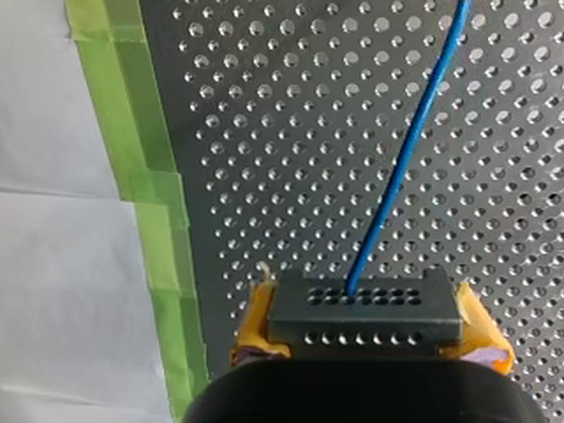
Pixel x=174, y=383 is 0.00 metres above the work surface.
